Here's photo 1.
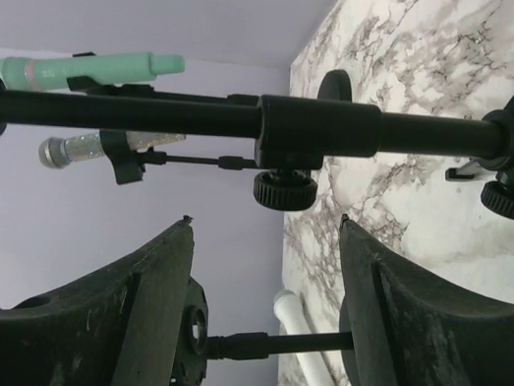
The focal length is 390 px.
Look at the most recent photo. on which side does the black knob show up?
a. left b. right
b
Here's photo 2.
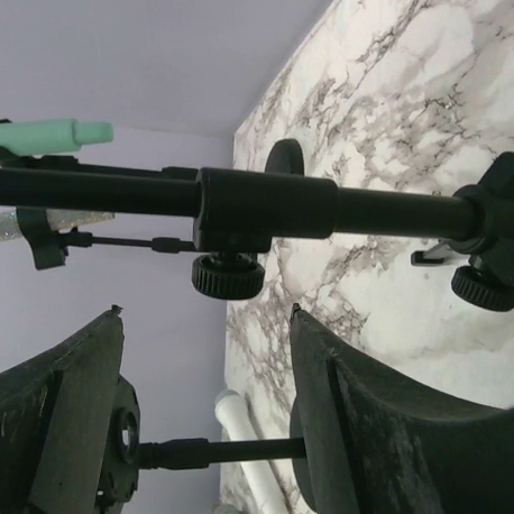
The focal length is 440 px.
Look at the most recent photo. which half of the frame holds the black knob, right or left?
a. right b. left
a
